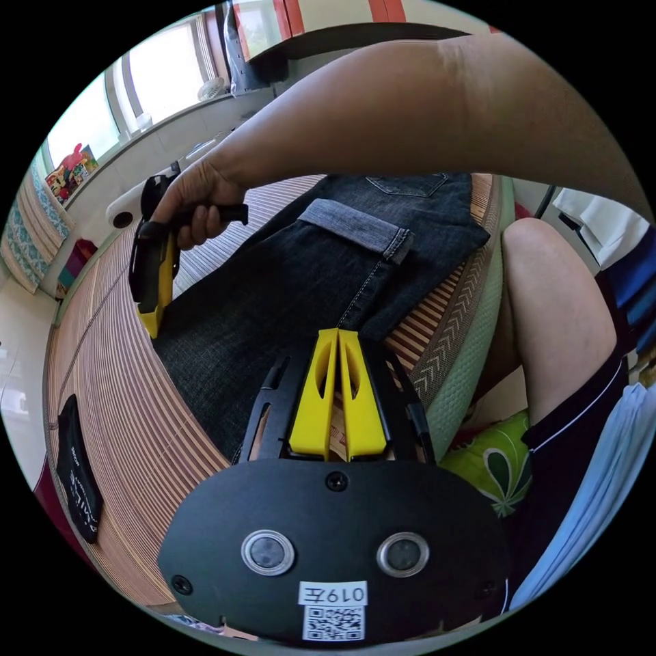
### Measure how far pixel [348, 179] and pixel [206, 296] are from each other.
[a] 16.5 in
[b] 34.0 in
a

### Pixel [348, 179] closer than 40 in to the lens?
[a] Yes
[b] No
a

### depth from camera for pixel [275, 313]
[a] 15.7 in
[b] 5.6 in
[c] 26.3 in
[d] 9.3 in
d

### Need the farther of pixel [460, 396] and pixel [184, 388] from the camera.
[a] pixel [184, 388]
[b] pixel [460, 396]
b

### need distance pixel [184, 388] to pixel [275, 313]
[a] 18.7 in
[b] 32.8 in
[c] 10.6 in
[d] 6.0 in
d

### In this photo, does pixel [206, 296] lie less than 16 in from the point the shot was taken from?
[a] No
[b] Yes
b

